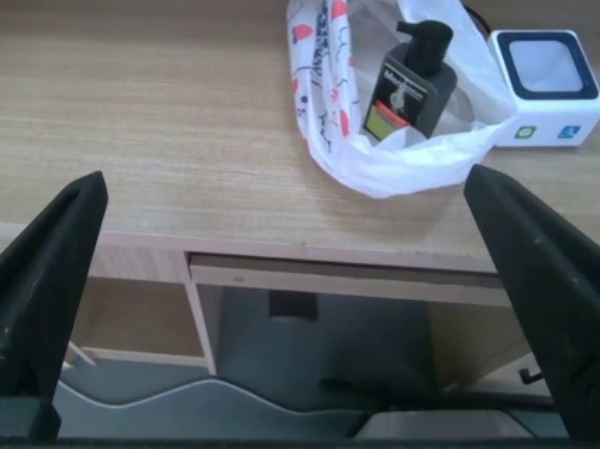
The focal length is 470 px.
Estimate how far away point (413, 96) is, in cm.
39.6
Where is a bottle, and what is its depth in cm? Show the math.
Pixel: (417, 80)
Endpoints: (379, 72), (450, 95)
Size in pixels = √((450 − 379)² + (95 − 72)²) = 75 px
True size ≈ 6.3 cm
Distance = focal length × true size ÷ size in pixels = 470 × 6.3 ÷ 75 = 39.5 cm
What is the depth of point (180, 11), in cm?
57.6
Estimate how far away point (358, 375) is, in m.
0.978
